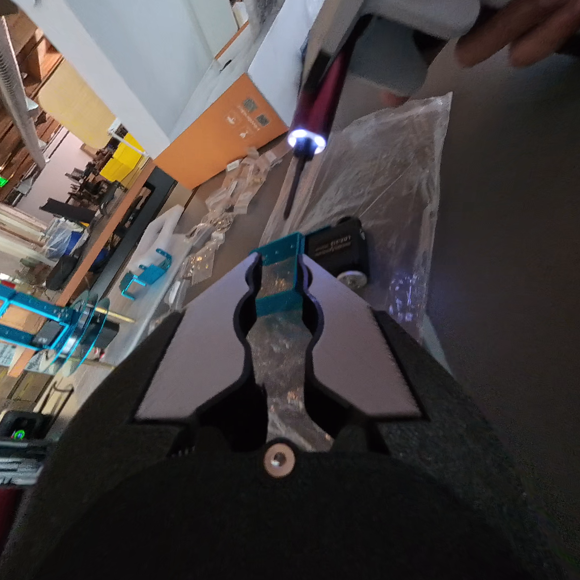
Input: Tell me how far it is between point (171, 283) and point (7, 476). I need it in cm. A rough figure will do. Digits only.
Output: 29
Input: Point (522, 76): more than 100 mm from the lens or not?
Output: yes
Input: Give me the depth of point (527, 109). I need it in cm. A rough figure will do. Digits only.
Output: 17
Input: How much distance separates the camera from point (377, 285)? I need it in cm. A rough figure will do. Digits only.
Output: 18
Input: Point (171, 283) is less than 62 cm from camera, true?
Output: yes
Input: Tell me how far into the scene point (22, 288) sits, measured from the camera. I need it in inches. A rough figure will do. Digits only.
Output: 121
